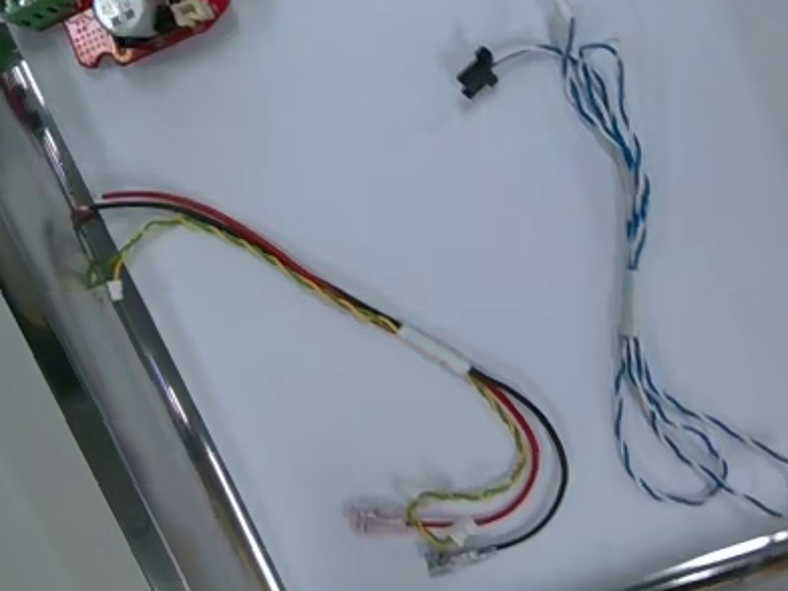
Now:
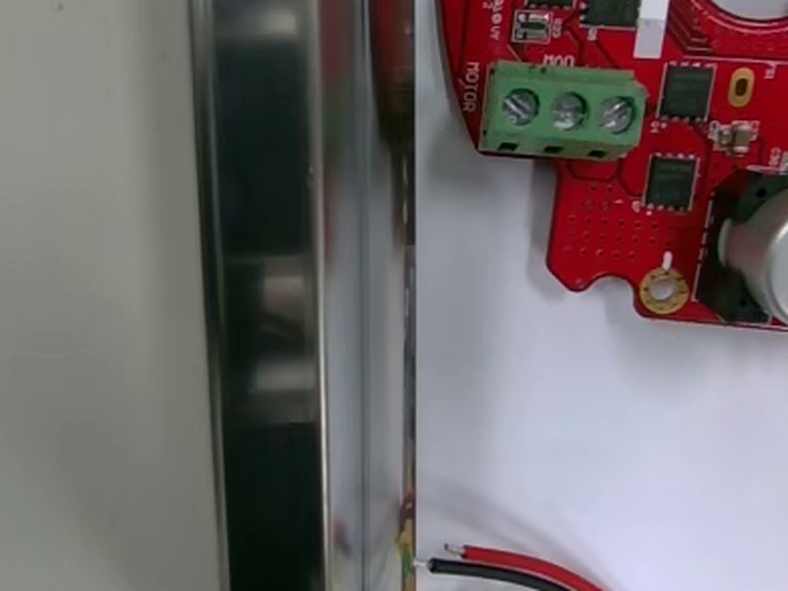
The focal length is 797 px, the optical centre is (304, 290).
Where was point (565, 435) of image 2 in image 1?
[131, 133]
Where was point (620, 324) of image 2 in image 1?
[128, 75]
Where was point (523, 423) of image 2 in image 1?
[111, 134]
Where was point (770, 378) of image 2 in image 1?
[203, 71]
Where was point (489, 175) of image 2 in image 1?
[47, 37]
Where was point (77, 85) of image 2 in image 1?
out of view
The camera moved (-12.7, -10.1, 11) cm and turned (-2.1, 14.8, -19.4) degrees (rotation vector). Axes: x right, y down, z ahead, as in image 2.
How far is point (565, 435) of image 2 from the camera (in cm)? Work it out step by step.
Same point in image 1: (131, 133)
Lens distortion: small
With the camera's turn undone = (131, 133) rotated by (2.1, -14.8, 19.4) degrees = (-25, -2)
Disparity in x = -25 - 565 = -590 px
Pixels from centre = -25 - 304 = -329 px
Depth = (focal length × move right - pixels from centre × move ahead) / disparity = (797 × (-12.7) - (-329) × 11) / (-590) = (-10121.9 - (-3619)) / (-590) = -6502.9 / (-590) = 11.0 cm
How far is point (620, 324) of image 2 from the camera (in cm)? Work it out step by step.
Same point in image 1: (128, 75)
Lens distortion: small
With the camera's turn undone = (128, 75) rotated by (2.1, -14.8, 19.4) degrees = (-7, -64)
Disparity in x = -7 - 620 = -627 px
Pixels from centre = -7 - 304 = -311 px
Depth = (focal length × move right - pixels from centre × move ahead) / disparity = (797 × (-12.7) - (-311) × 11) / (-627) = (-10121.9 - (-3421)) / (-627) = -6700.9 / (-627) = 10.7 cm
